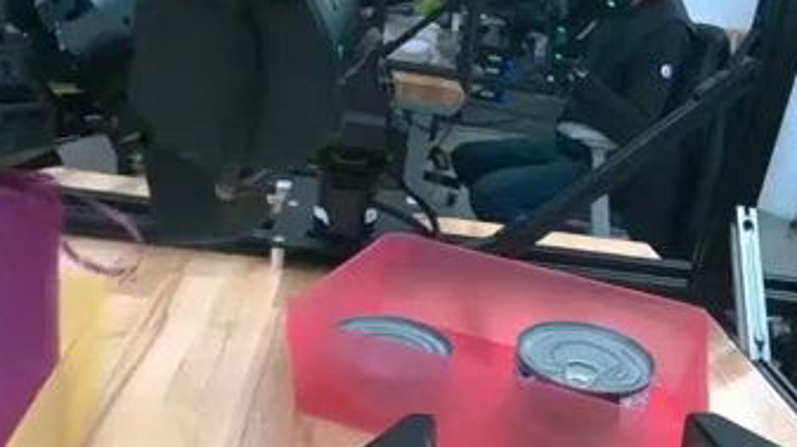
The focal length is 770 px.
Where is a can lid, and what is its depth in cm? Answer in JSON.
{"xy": [578, 355], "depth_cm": 46.6}
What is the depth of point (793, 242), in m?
3.712
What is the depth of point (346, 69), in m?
0.246
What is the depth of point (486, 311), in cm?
61.1
